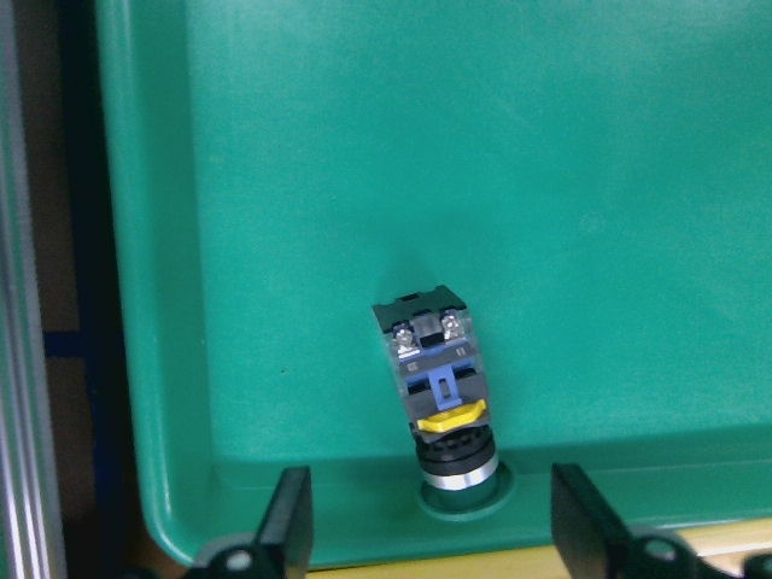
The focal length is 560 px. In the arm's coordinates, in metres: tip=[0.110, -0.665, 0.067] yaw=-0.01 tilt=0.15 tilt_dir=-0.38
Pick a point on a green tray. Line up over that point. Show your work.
Green tray: at (322, 159)
Spot straight below the gripper: (395, 406)
Error right in the picture ≈ -0.025 m
Error up in the picture ≈ 0.097 m
Picture right, in the arm's axes = (cos(yaw), sin(yaw)) = (cos(-0.01), sin(-0.01)) = (1.000, -0.010)
Picture up, in the arm's axes = (-sin(yaw), cos(yaw)) = (0.010, 1.000)
Move = error right × picture right + error up × picture up = -0.025 × (1.000, -0.010) + 0.097 × (0.010, 1.000) = (-0.024, 0.097) m
New position = tip + move = (0.110, -0.665) + (-0.024, 0.097) = (0.086, -0.568) m
Distance to move = √((-0.024)² + 0.097²) = 0.100 m
Lined up before moving (within 0.02 m)? 0.100 ≥ 0.02, so no
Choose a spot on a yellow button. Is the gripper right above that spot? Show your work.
Yellow button: at (462, 415)
Spot straight below the gripper: (395, 406)
Error right in the picture ≈ 0.018 m
Error up in the picture ≈ 0.008 m
Picture right, in the arm's axes = (cos(yaw), sin(yaw)) = (cos(-0.01), sin(-0.01)) = (1.000, -0.010)
Picture up, in the arm's axes = (-sin(yaw), cos(yaw)) = (0.010, 1.000)
Move = error right × picture right + error up × picture up = 0.018 × (1.000, -0.010) + 0.008 × (0.010, 1.000) = (0.018, 0.008) m
New position = tip + move = (0.110, -0.665) + (0.018, 0.008) = (0.128, -0.657) m
Distance to move = √(0.018² + 0.008²) = 0.01970 m
Lined up (within 0.02 m)? 0.01970 < 0.02, so yes
